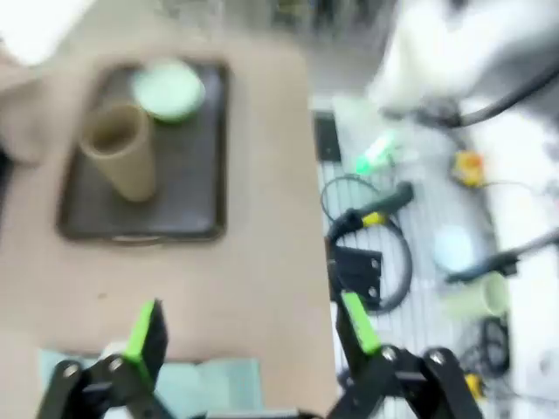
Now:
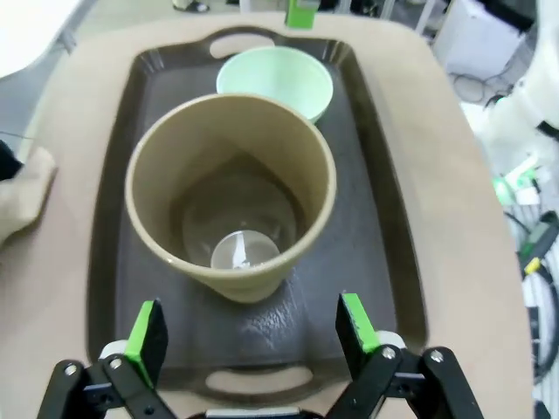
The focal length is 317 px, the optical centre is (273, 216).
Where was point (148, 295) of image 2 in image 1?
[90, 199]
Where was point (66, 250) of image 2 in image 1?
[50, 178]
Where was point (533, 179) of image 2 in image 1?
[389, 155]
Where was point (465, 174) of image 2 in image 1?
[289, 143]
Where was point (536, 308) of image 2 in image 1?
[376, 253]
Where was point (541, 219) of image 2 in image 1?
[395, 186]
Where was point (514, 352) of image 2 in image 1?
[307, 257]
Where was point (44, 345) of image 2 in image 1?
[32, 228]
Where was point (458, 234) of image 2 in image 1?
[271, 178]
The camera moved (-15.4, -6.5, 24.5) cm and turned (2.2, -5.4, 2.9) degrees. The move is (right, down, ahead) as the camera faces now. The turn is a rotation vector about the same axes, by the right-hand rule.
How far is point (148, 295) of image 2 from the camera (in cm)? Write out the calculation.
In image 1: (90, 199)
Lens distortion: too large to triangulate
Estimated depth ≈ 26.0 cm
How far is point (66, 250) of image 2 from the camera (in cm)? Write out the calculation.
In image 1: (50, 178)
Lens distortion: too large to triangulate
Estimated depth ≈ 27.5 cm
